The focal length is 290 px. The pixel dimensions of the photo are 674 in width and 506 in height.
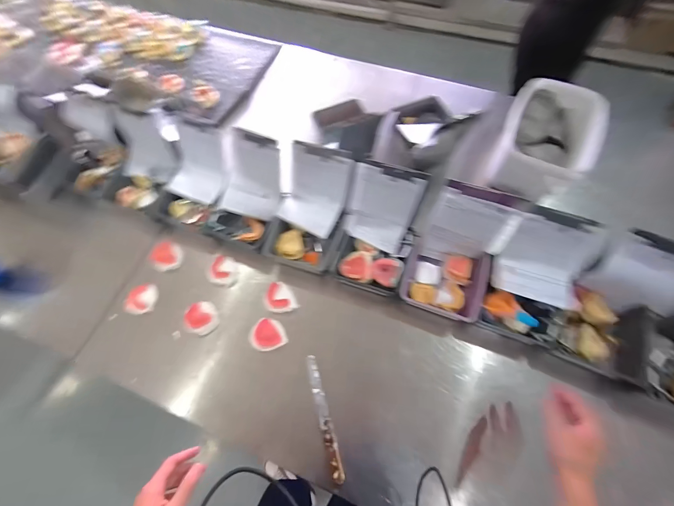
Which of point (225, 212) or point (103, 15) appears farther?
point (103, 15)

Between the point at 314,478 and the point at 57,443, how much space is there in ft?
5.526

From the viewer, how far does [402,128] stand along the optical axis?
0.789 metres

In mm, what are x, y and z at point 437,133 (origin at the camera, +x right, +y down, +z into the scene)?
(238, -283, 695)

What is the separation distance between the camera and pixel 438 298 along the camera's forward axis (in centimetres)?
71.8

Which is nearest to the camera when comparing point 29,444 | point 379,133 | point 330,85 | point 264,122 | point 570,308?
point 570,308

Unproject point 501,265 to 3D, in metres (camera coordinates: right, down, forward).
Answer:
(0.385, 0.030, 0.687)

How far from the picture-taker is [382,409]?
0.673 metres

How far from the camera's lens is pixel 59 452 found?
1482 millimetres

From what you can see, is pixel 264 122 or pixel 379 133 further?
pixel 264 122

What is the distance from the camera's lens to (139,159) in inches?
32.49

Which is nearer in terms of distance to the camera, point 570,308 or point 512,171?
point 570,308

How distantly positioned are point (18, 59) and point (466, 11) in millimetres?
2360

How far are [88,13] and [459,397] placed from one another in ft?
6.077

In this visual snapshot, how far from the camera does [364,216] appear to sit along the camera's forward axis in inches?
27.75

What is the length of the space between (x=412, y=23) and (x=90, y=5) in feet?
6.886

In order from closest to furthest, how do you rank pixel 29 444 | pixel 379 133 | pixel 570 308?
pixel 570 308, pixel 379 133, pixel 29 444

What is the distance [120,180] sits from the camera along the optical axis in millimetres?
831

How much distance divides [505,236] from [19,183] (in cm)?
125.1

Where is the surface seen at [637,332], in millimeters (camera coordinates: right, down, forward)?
(656, 174, 641)

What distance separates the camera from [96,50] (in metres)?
1.102

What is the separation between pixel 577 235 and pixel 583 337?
24.1 cm

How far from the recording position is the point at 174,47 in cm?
109.5
